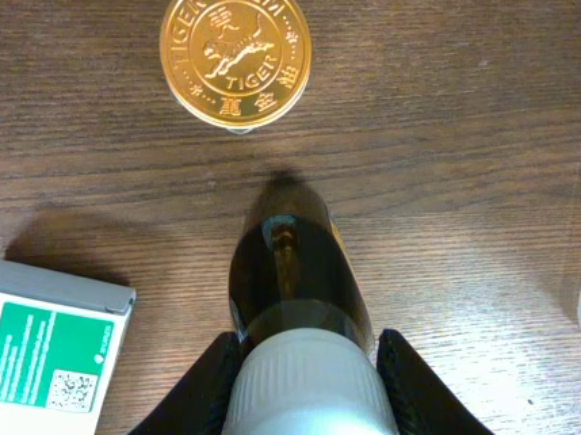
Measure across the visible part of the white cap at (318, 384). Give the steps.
Real span ≈ 2.5 cm
Edge pixels: (233, 384), (382, 384)
Apparent span = 382 - 233 = 149 px
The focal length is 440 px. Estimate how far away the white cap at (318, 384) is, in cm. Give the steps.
Distance from the camera = focal length × real span / apparent span = 440 × 2.5 / 149 = 7.4 cm
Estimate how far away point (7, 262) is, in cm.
15.8
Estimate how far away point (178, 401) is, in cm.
6.5
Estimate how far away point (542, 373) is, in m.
0.207
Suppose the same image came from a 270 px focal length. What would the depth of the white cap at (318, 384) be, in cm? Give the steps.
Distance from the camera = focal length × real span / apparent span = 270 × 2.5 / 149 = 4.5 cm
